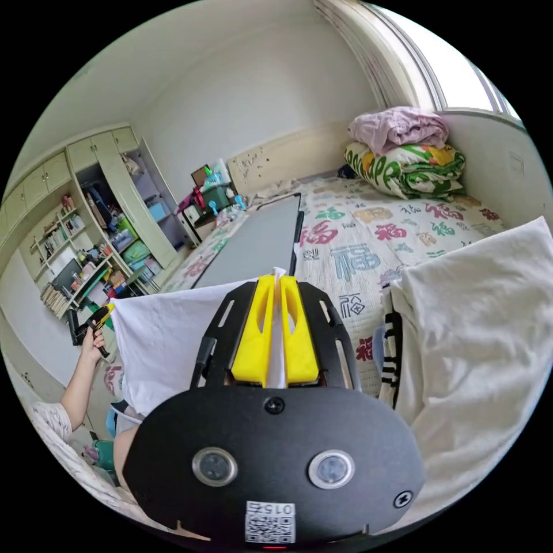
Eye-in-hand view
the spot at (390, 318) observed depth - 0.23 meters.
line length the spot at (224, 197) to the spot at (243, 200) - 0.46 meters.
the spot at (243, 200) z-depth - 2.08 meters.
